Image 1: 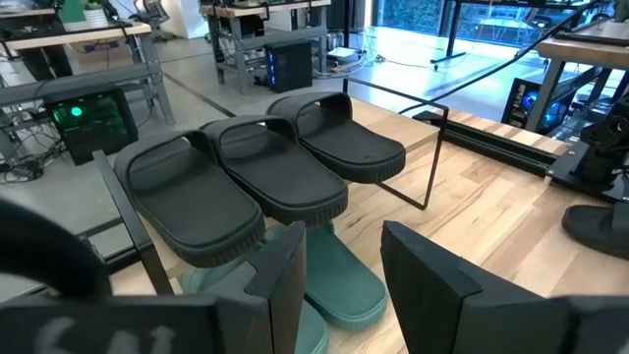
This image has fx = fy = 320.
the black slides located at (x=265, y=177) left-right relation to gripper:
left
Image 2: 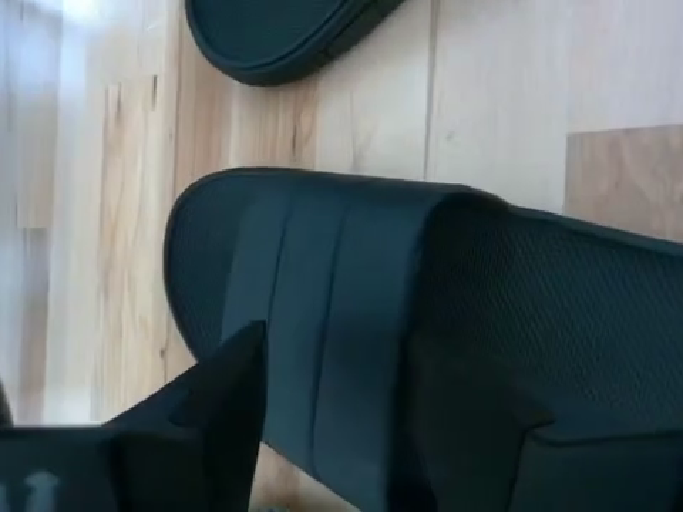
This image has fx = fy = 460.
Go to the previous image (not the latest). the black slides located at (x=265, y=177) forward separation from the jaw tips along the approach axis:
19.8 centimeters
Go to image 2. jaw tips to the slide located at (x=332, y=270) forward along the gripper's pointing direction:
1.3 centimeters
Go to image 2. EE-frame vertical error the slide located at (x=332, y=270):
1.3 centimeters up
